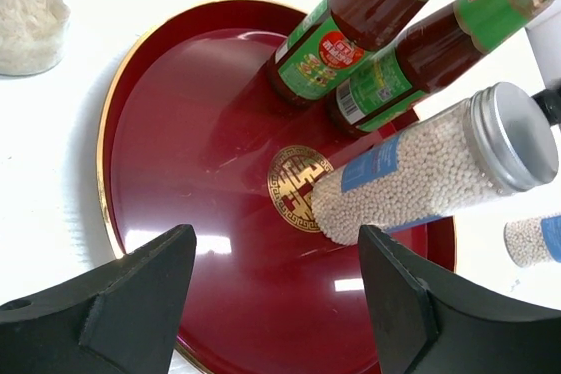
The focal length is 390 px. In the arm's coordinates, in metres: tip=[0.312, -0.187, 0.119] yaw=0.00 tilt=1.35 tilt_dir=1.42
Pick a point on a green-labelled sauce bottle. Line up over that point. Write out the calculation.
Green-labelled sauce bottle: pixel (433, 52)
Going straight down, the gripper lands at: (180, 279)
Offset right in the image: about 0.114 m
Offset up in the image: about 0.144 m
Image right, in the arm's axes = (cos(yaw), sin(yaw)) = (cos(0.00), sin(0.00)) = (1.000, 0.000)
Image up, in the arm's axes = (-sin(yaw), cos(yaw)) = (0.000, 1.000)
Move = offset right * image right + offset up * image up = 0.114 * (1.000, 0.000) + 0.144 * (0.000, 1.000) = (0.114, 0.144) m
Goal = tip + move = (0.312, -0.187) + (0.114, 0.144) = (0.426, -0.043) m
Length of the move = sqrt(0.114^2 + 0.144^2) = 0.184 m
Lined up already (within 0.02 m)? 0.184 >= 0.02, so no
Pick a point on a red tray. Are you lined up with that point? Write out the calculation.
Red tray: pixel (200, 147)
Going straight down, the gripper lands at: (180, 279)
Offset right in the image: about 0.001 m
Offset up in the image: about 0.088 m
Image right, in the arm's axes = (cos(yaw), sin(yaw)) = (cos(0.00), sin(0.00)) = (1.000, 0.000)
Image up, in the arm's axes = (-sin(yaw), cos(yaw)) = (0.000, 1.000)
Move = offset right * image right + offset up * image up = 0.001 * (1.000, 0.000) + 0.088 * (0.000, 1.000) = (0.001, 0.088) m
Goal = tip + move = (0.312, -0.187) + (0.001, 0.088) = (0.313, -0.099) m
Length of the move = sqrt(0.001^2 + 0.088^2) = 0.088 m
Lined up (within 0.02 m)? 0.088 >= 0.02, so no
